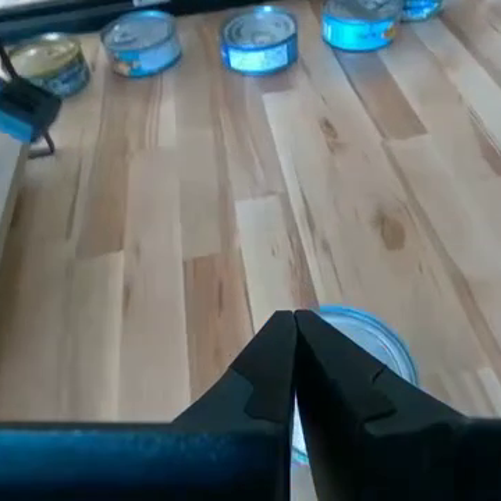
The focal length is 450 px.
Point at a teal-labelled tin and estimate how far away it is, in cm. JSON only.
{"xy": [359, 21], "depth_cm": 46.4}
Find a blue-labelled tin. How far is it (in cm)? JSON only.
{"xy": [258, 34], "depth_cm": 47.0}
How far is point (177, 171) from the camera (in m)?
0.40
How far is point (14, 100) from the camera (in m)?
0.28
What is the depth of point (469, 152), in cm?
37.3
